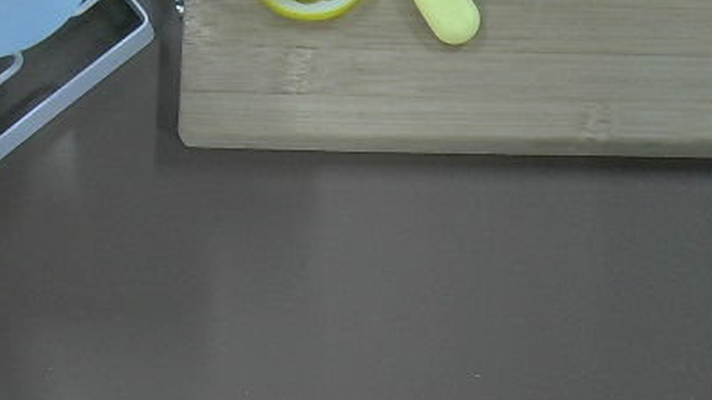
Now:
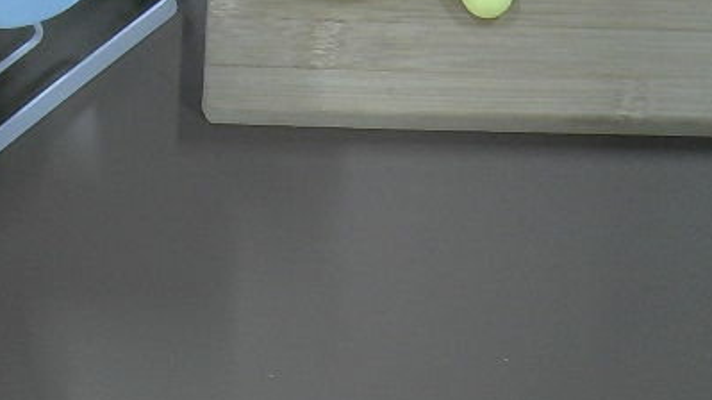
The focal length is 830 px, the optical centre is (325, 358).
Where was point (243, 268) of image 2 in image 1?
[219, 288]
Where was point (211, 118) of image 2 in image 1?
[188, 142]
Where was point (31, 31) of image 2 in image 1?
[10, 60]
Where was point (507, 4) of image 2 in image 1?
[474, 31]
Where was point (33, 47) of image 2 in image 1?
[12, 74]
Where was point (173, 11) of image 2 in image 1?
[150, 38]
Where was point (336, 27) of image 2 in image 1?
[308, 53]
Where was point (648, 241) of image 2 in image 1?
[614, 260]
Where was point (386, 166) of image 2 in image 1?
[358, 188]
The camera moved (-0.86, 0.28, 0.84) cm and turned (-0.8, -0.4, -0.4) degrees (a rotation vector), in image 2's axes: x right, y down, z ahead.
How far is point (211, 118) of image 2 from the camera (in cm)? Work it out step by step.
Match in image 1: (188, 142)
Lens distortion: small
Without the rotation = (188, 142) rotated by (0.8, 0.4, 0.4) degrees = (195, 129)
Disparity in x = 195 - 211 = -16 px
Pixels from centre = 195 - 325 = -130 px
Depth = (focal length · move right - pixels from centre · move ahead) / disparity = (830 · (-0.86) - (-130) · 0.84) / (-16) = (-713.8 - (-109.2)) / (-16) = -604.6 / (-16) = 37.8 cm
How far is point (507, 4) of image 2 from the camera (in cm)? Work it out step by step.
Match in image 1: (474, 31)
Lens distortion: small
Without the rotation = (474, 31) rotated by (0.8, 0.4, 0.4) degrees = (483, 18)
Disparity in x = 483 - 507 = -24 px
Pixels from centre = 483 - 325 = 158 px
Depth = (focal length · move right - pixels from centre · move ahead) / disparity = (830 · (-0.86) - 158 · 0.84) / (-24) = (-713.8 - 132.72) / (-24) = -846.52 / (-24) = 35.3 cm
